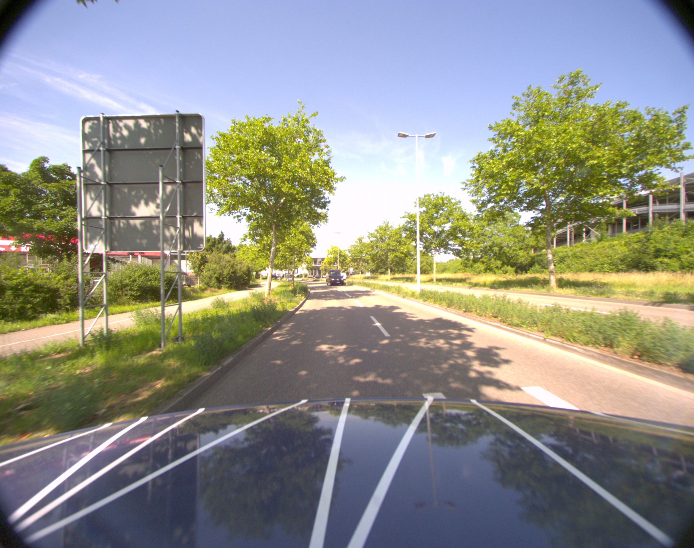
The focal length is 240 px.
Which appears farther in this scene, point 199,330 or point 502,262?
point 502,262

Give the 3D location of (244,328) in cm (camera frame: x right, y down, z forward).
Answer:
(-288, 144, 677)

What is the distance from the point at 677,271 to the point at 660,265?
50.9 inches

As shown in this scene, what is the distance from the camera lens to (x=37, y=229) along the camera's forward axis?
12456mm

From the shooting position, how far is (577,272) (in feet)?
104

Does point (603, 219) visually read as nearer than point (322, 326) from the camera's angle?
No

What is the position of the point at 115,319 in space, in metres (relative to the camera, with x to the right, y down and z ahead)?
(-9.87, 1.79, 10.33)

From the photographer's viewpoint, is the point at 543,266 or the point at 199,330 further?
the point at 543,266

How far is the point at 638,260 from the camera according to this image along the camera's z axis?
24.3m

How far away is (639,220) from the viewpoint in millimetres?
61551

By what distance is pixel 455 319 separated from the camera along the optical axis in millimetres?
8575

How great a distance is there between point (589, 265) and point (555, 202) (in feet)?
81.1

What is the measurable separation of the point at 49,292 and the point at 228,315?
7.18 meters

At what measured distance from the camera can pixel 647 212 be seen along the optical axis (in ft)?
170

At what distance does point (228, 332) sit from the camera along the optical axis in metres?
5.66

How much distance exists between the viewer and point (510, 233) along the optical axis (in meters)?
40.9

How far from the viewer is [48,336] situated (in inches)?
286

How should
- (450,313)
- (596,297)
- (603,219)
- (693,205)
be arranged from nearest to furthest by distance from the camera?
(450,313)
(596,297)
(603,219)
(693,205)

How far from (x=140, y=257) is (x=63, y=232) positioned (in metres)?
13.6

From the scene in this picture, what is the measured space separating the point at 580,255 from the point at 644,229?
23.8 ft

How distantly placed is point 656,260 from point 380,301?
98.4ft

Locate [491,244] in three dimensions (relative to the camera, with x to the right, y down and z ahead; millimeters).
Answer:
(25741, -5775, 43677)

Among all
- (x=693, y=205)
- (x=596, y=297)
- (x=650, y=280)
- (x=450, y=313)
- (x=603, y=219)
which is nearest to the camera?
(x=450, y=313)
